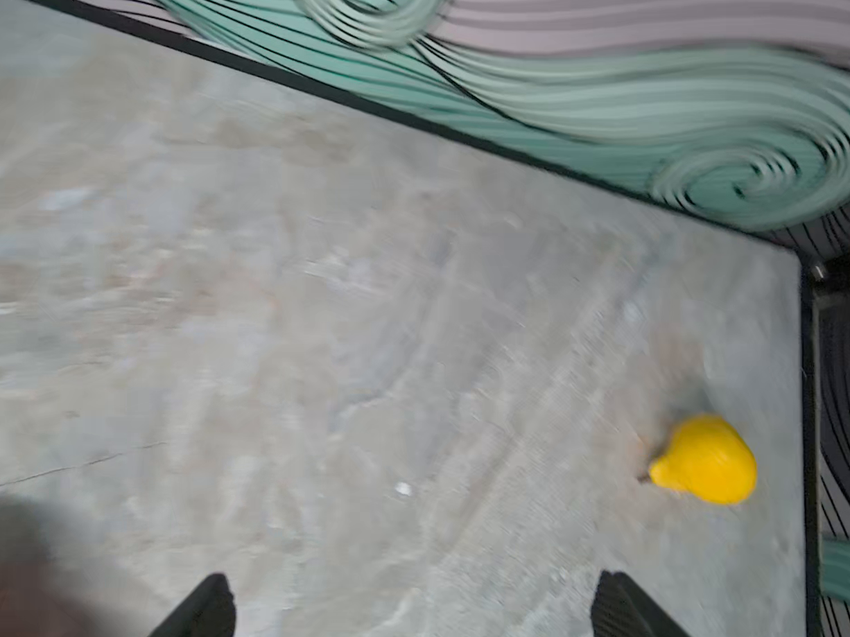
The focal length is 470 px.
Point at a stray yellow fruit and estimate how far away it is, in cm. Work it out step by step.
Pixel: (709, 466)
Endpoints: (696, 495), (720, 418)
Size in pixels = sqrt((720 - 696)^2 + (495 - 418)^2) = 81 px
Physical size: about 5.2 cm
Distance = focal length * physical size / size in pixels = 470 * 5.2 / 81 = 30.2 cm
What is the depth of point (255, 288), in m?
0.320
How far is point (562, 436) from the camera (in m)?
0.340
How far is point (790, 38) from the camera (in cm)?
28.0
